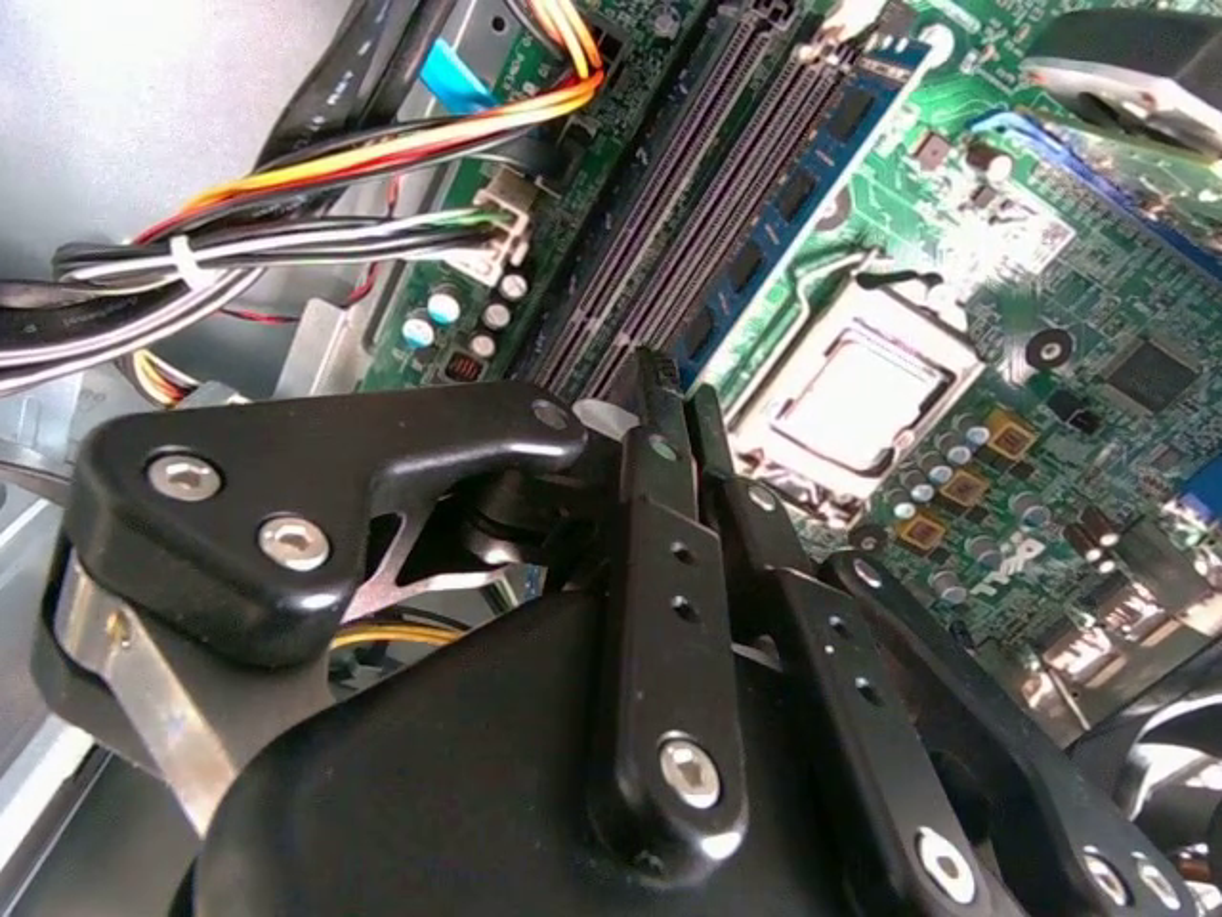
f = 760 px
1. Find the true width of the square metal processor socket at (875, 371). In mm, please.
58
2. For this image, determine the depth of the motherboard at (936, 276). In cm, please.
18.6
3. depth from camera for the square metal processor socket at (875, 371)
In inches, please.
7.7
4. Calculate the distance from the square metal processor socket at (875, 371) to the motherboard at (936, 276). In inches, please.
1.1
